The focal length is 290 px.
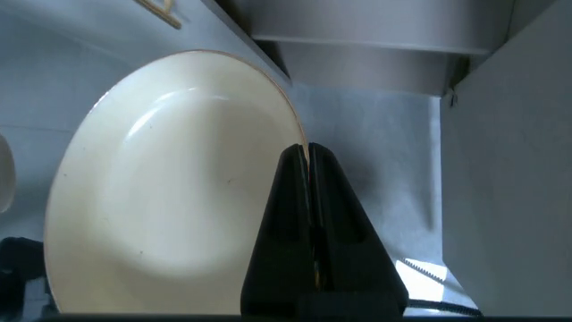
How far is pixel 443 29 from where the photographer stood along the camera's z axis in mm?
450

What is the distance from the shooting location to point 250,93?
16.7 centimetres

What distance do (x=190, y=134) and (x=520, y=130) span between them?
35.6cm

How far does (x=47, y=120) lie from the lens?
601mm

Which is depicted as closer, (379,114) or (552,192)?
(552,192)

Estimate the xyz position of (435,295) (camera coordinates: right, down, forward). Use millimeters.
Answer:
(413, 367, 815)

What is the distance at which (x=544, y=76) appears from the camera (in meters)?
0.291

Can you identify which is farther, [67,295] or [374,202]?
[374,202]

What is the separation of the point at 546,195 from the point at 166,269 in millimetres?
338

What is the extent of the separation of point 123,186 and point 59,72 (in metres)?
0.591

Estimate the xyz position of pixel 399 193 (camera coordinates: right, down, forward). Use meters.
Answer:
(0.317, 0.087, 0.830)

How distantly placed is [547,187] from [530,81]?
0.116m

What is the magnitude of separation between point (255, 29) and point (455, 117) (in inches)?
16.78

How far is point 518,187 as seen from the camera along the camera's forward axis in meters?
0.335

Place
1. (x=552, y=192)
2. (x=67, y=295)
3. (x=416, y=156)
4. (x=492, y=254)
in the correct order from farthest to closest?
1. (x=416, y=156)
2. (x=492, y=254)
3. (x=552, y=192)
4. (x=67, y=295)

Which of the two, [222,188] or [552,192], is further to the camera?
[552,192]

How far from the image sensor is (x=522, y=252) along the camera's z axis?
33.0cm

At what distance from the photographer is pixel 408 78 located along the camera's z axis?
2.315 ft

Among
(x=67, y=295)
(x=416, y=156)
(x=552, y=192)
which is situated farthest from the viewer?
(x=416, y=156)

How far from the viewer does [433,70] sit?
0.688 m

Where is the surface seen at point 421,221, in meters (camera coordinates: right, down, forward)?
(0.374, 0.162, 0.816)

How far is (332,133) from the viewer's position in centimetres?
89.0

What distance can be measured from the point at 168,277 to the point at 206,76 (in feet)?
0.384
